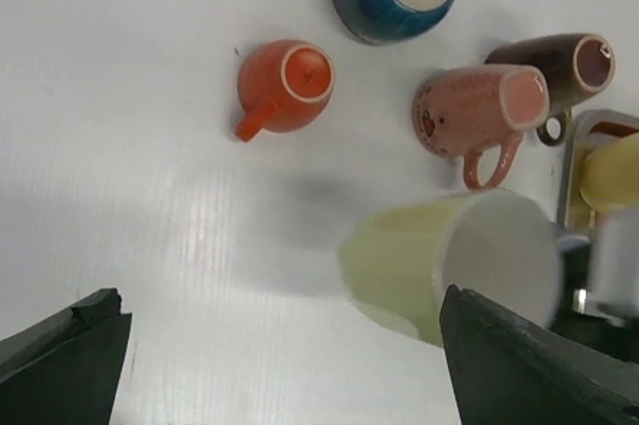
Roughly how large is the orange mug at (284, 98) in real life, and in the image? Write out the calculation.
Real size ≈ 6.3 cm
Edges: (283, 132), (288, 38)
Apparent size = √((288 − 283)² + (132 − 38)²) = 94 px
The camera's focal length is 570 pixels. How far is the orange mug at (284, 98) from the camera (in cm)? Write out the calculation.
Depth = focal length × real size ÷ apparent size = 570 × 6.3 ÷ 94 = 38.2 cm
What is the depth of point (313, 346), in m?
0.43
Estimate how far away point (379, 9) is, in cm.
38.1
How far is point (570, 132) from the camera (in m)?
0.51
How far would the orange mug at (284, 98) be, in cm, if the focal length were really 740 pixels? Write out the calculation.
Depth = focal length × real size ÷ apparent size = 740 × 6.3 ÷ 94 = 49.6 cm
